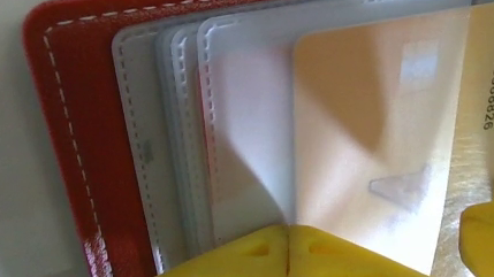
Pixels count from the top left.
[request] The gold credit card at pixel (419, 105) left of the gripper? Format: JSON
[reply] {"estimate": false}
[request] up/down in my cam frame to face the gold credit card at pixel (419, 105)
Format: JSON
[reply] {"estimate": "up"}
